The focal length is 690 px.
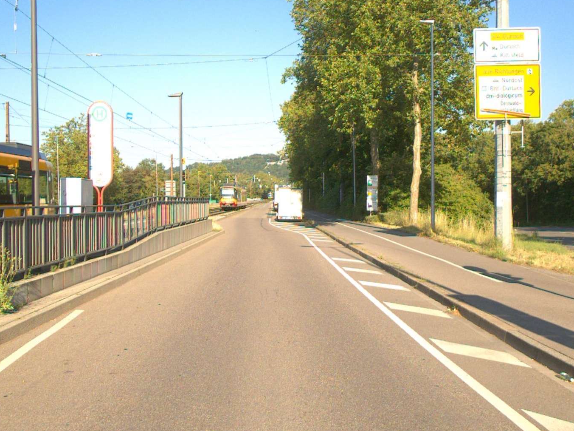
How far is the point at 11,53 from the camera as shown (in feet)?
66.9

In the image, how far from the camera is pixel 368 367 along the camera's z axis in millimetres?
6558

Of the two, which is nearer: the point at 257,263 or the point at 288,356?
the point at 288,356

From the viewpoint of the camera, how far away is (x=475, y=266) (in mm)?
16608

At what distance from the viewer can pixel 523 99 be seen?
20.8 m

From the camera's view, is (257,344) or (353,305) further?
(353,305)

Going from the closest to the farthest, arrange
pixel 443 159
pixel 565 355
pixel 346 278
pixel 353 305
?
pixel 565 355, pixel 353 305, pixel 346 278, pixel 443 159

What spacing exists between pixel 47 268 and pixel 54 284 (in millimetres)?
795

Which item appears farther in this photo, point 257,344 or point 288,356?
point 257,344

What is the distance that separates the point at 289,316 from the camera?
9557 mm

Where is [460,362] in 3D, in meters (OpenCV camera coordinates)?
(1.70, 1.37, 6.79)

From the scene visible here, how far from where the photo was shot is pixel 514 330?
8.05 metres

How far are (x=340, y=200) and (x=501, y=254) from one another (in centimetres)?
5109

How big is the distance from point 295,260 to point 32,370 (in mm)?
12750

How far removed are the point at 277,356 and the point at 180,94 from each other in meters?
19.5

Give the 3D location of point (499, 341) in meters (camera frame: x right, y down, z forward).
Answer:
(2.47, 1.39, 8.03)

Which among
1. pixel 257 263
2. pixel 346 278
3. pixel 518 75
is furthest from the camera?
pixel 518 75

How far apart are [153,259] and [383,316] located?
26.5ft

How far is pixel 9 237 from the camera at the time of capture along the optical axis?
8.91m

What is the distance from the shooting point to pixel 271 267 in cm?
1655

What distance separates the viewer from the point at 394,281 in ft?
46.0

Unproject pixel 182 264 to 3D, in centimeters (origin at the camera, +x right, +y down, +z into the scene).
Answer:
(-258, 115, 1694)

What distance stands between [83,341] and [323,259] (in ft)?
39.5
